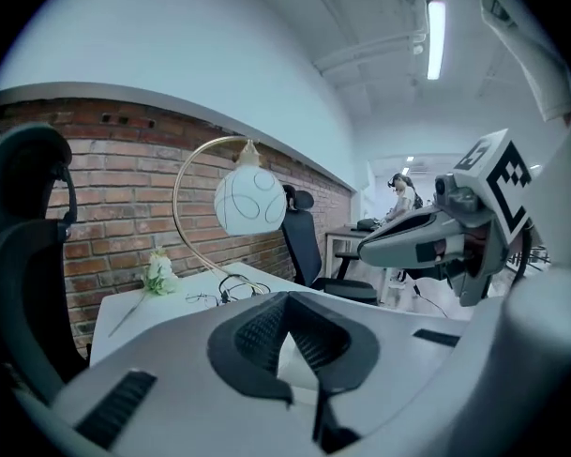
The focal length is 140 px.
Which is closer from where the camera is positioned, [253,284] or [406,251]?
[406,251]

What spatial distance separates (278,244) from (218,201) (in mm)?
849

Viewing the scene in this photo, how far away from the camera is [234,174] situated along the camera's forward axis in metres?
0.208

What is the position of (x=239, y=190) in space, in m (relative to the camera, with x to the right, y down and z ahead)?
(-0.069, -0.056, 0.200)

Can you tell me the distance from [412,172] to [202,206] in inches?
203.05

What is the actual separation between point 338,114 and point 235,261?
7.714 ft

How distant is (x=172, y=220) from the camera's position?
49.7 centimetres

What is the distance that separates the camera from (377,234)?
14.9 centimetres

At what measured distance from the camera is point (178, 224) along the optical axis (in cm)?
21.7

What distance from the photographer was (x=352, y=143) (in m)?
2.349

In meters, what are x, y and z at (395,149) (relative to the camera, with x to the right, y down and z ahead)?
(2.386, -1.703, 2.332)

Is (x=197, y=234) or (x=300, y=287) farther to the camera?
(x=197, y=234)

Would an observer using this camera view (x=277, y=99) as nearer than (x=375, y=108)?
Yes

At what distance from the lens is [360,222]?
5.920 ft

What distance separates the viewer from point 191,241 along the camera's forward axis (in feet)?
1.850

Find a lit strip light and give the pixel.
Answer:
[435,37]

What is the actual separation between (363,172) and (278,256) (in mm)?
2868

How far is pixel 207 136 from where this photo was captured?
564 mm
